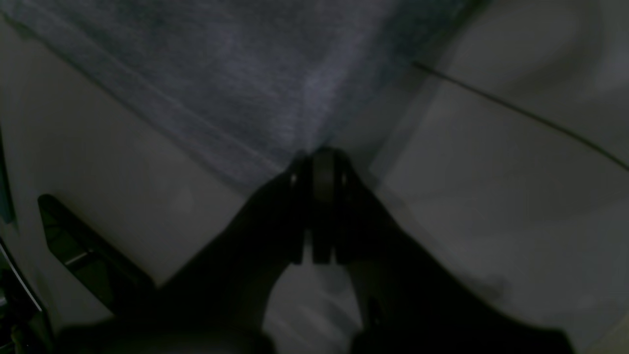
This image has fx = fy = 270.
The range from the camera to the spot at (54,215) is 20.3 cm.
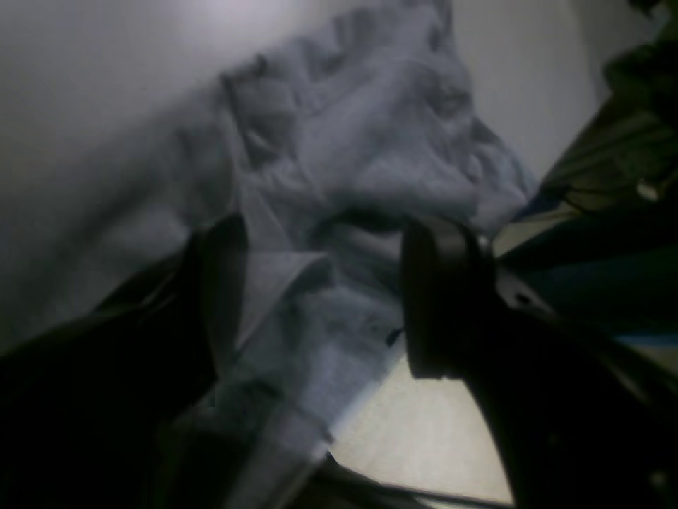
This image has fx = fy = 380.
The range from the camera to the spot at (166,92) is 19.4 cm.
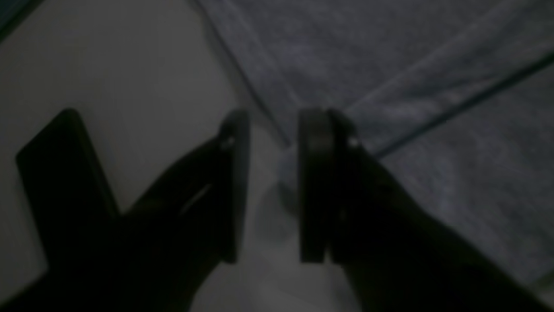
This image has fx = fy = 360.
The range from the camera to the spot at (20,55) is 36.8 cm.
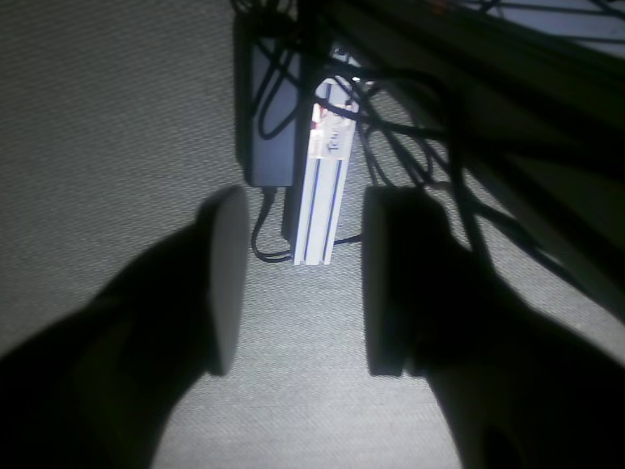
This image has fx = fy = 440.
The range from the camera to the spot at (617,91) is 14.2 cm.
